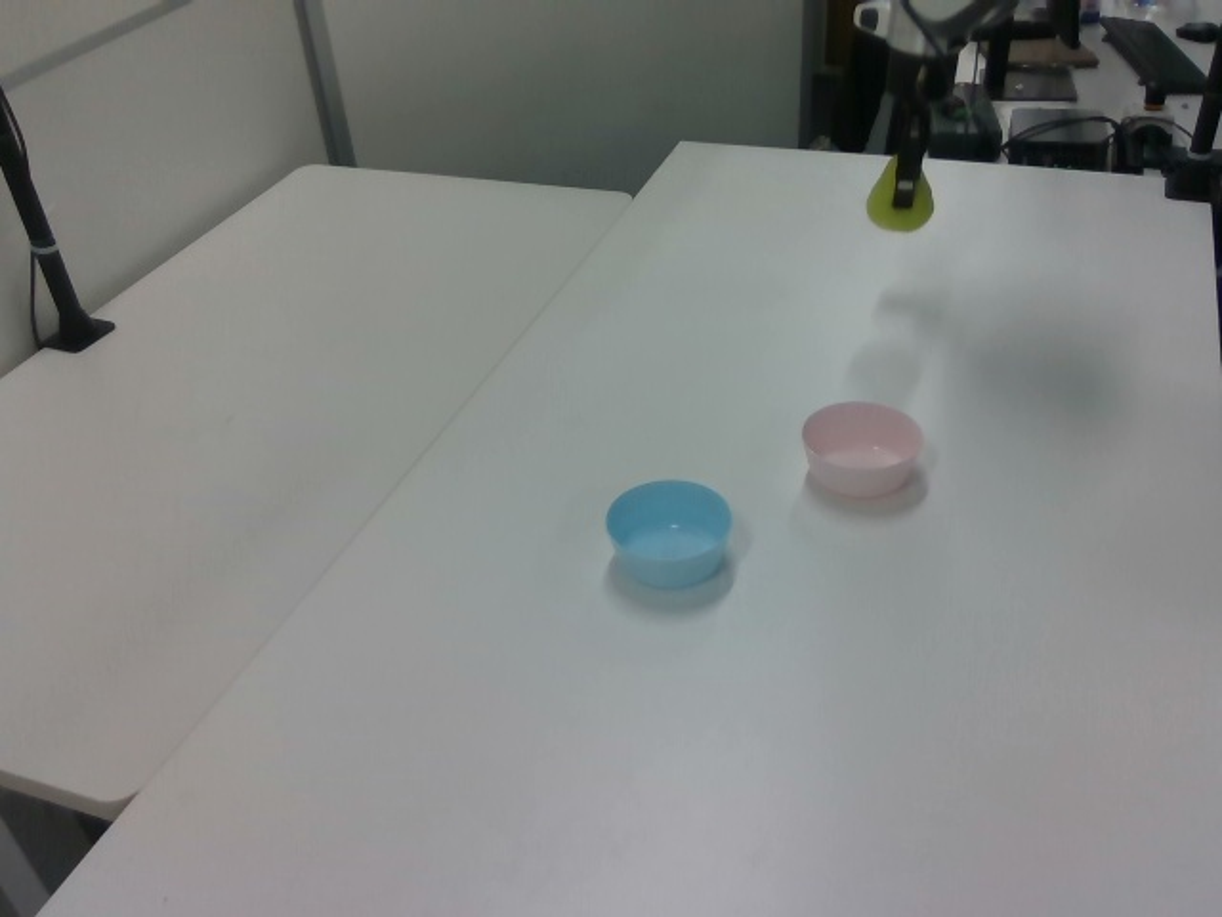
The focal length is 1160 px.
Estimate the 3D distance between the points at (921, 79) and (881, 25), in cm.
7.3
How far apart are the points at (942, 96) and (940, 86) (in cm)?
1.3
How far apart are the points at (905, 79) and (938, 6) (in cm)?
17.6
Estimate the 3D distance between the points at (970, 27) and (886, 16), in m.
0.17
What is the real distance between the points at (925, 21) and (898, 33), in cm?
13.1
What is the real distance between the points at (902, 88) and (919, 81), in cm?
2.1
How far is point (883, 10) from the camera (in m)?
1.26
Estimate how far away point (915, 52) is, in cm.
123.9
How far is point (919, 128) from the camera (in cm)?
128.9
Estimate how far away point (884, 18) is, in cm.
125.4
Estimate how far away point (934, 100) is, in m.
1.28
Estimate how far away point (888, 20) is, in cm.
125.0
